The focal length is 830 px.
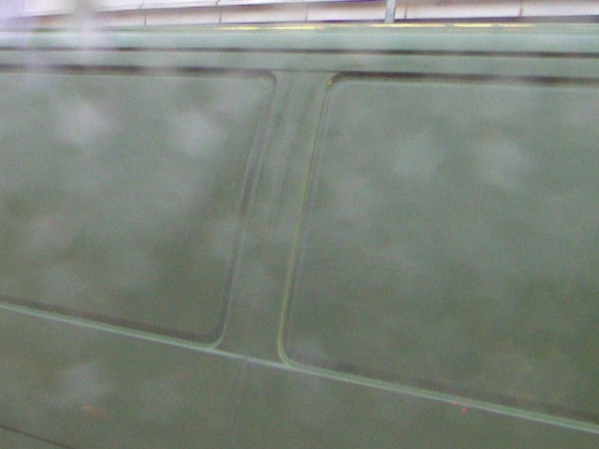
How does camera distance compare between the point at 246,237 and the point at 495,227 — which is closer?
the point at 495,227

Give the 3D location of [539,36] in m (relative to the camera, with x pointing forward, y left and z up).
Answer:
(1.48, -0.40, 0.31)

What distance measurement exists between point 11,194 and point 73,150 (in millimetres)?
162

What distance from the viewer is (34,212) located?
1733 millimetres

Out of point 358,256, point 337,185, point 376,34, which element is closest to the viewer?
point 337,185

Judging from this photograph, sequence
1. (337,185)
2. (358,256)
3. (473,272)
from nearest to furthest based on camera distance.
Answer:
1. (473,272)
2. (337,185)
3. (358,256)

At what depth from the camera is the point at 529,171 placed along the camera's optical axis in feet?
4.28

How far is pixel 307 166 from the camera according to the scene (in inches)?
56.4

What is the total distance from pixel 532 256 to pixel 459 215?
0.38 ft

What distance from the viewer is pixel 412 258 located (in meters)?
1.41

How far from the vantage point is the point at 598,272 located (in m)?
1.24

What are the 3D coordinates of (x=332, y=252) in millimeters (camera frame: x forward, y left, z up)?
(1321, -46, -42)

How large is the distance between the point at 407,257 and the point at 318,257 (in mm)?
156

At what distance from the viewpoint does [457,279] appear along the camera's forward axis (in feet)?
4.67

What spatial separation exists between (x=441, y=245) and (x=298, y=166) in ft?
0.89

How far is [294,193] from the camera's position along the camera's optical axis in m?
1.41

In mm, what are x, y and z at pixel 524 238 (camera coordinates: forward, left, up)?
(1372, -345, -22)

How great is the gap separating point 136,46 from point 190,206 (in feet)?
1.55

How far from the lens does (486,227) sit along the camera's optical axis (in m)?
1.44

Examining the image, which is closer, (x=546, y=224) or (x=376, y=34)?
(x=546, y=224)

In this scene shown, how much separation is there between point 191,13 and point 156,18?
0.37 feet

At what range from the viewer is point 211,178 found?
1467 millimetres

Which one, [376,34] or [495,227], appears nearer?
[495,227]
